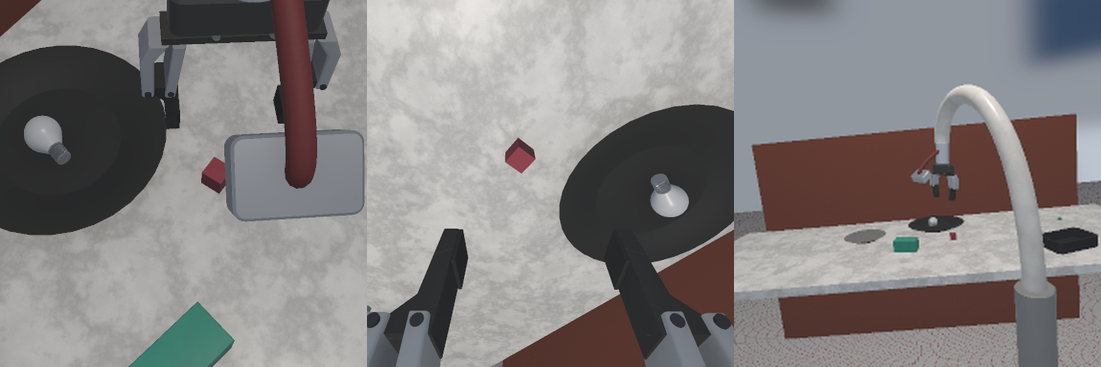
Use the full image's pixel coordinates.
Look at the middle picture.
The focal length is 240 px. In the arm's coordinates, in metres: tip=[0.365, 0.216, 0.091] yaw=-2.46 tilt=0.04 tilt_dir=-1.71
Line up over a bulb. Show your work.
Bulb: at (667, 197)
Where the gripper would land: (522, 128)
Error right in the picture ≈ 0.162 m
Error up in the picture ≈ -0.068 m
Picture right, in the arm's axes = (cos(yaw), sin(yaw)) = (cos(-2.46), sin(-2.46)) = (-0.777, -0.630)
Picture up, in the arm's axes = (-sin(yaw), cos(yaw)) = (0.630, -0.777)
Move = error right × picture right + error up × picture up = 0.162 × (-0.777, -0.630) + (-0.068) × (0.630, -0.777) = (-0.169, -0.049) m
New position = tip + move = (0.365, 0.216) + (-0.169, -0.049) = (0.196, 0.167) m
Length of the move = √((-0.169)² + (-0.049)²) = 0.176 m
Lined up before moving (within 0.02 m)? 0.176 ≥ 0.02, so no
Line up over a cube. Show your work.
Cube: at (520, 155)
Where the gripper would land: (522, 128)
Error right in the picture ≈ -0.003 m
Error up in the picture ≈ -0.020 m
Picture right, in the arm's axes = (cos(yaw), sin(yaw)) = (cos(-2.46), sin(-2.46)) = (-0.777, -0.630)
Picture up, in the arm's axes = (-sin(yaw), cos(yaw)) = (0.630, -0.777)
Move = error right × picture right + error up × picture up = -0.003 × (-0.777, -0.630) + (-0.020) × (0.630, -0.777) = (-0.010, 0.017) m
New position = tip + move = (0.365, 0.216) + (-0.010, 0.017) = (0.355, 0.233) m
Length of the move = √((-0.010)² + 0.017²) = 0.01972 m
Lined up before moving (within 0.02 m)? 0.01972 < 0.02, so yes
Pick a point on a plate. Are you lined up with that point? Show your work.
Plate: at (690, 160)
Where the gripper would land: (522, 128)
Error right in the picture ≈ 0.195 m
Error up in the picture ≈ -0.039 m
Picture right, in the arm's axes = (cos(yaw), sin(yaw)) = (cos(-2.46), sin(-2.46)) = (-0.777, -0.630)
Picture up, in the arm's axes = (-sin(yaw), cos(yaw)) = (0.630, -0.777)
Move = error right × picture right + error up × picture up = 0.195 × (-0.777, -0.630) + (-0.039) × (0.630, -0.777) = (-0.176, -0.093) m
New position = tip + move = (0.365, 0.216) + (-0.176, -0.093) = (0.189, 0.123) m
Length of the move = √((-0.176)² + (-0.093)²) = 0.199 m
Lined up (within 0.02 m)? 0.199 ≥ 0.02, so no
